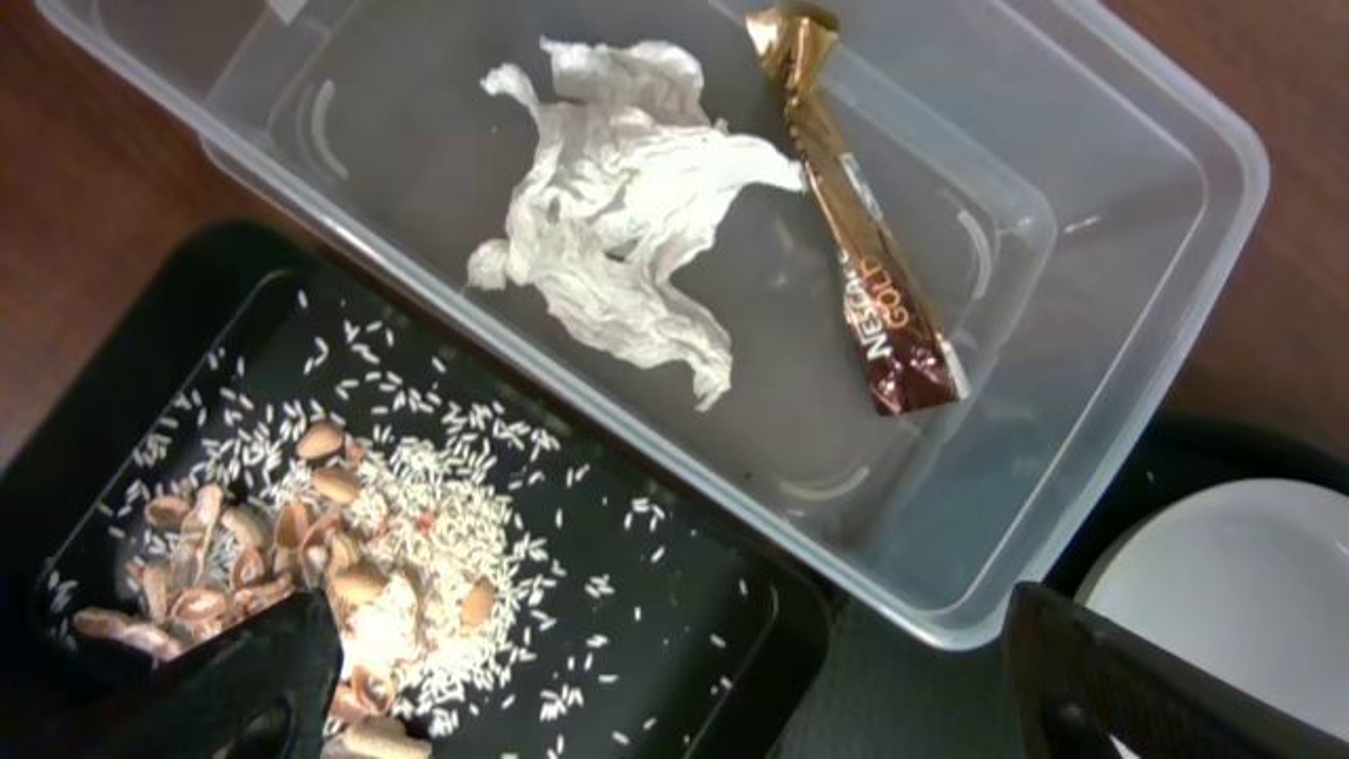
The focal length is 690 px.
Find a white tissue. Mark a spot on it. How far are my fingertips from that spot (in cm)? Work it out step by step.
Where the fingertips would meet: pixel (669, 624), depth ≈ 9.5 cm
White tissue: pixel (635, 180), depth ≈ 24.3 cm
Ahead = object depth - fingertip depth = 24.3 - 9.5 = 14.8 cm
Right of the fingertips ≈ -1.4 cm
Down from the fingertips ≈ -10.5 cm
Straight-line distance = √(ahead² + right² + down²) = √(14.8² + (-1.4)² + (-10.5)²) = 18.2 cm
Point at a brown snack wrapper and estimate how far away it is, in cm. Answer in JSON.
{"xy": [915, 376], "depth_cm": 27.0}
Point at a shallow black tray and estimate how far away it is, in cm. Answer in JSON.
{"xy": [218, 304], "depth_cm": 26.4}
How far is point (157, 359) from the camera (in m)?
0.258
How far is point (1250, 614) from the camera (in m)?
0.310
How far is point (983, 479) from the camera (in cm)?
24.0
